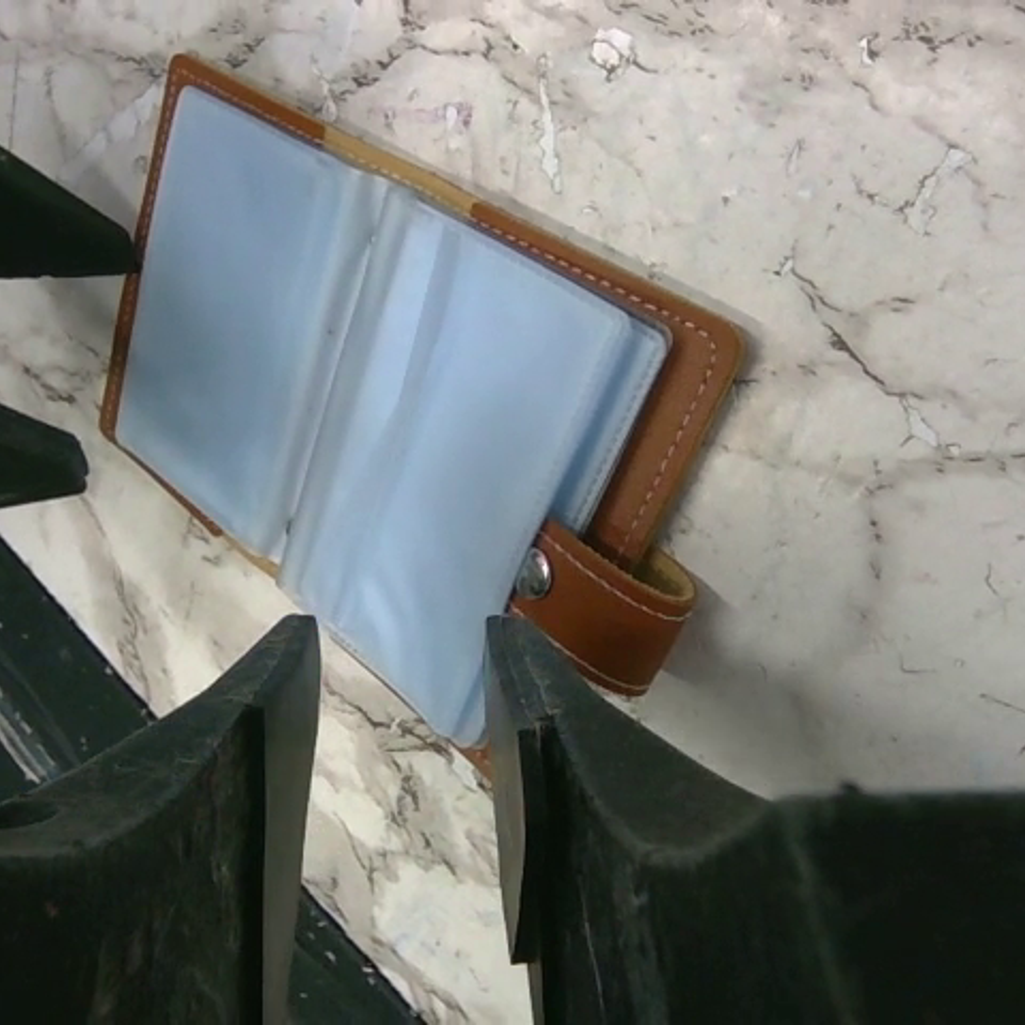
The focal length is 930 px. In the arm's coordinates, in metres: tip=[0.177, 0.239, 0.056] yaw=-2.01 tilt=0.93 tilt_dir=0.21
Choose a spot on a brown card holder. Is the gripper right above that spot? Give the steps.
Brown card holder: pixel (607, 592)
Spot straight below the gripper: (508, 595)
Error right in the picture ≈ 0.020 m
Error up in the picture ≈ 0.004 m
Picture right, in the arm's axes = (cos(yaw), sin(yaw)) = (cos(-2.01), sin(-2.01)) = (-0.425, -0.905)
Picture up, in the arm's axes = (-sin(yaw), cos(yaw)) = (0.905, -0.425)
Move = error right · picture right + error up · picture up = 0.020 · (-0.425, -0.905) + 0.004 · (0.905, -0.425) = (-0.005, -0.020) m
New position = tip + move = (0.177, 0.239) + (-0.005, -0.020) = (0.172, 0.219) m
Length of the move = √((-0.005)² + (-0.020)²) = 0.021 m
Lined up (within 0.02 m)? 0.021 ≥ 0.02, so no
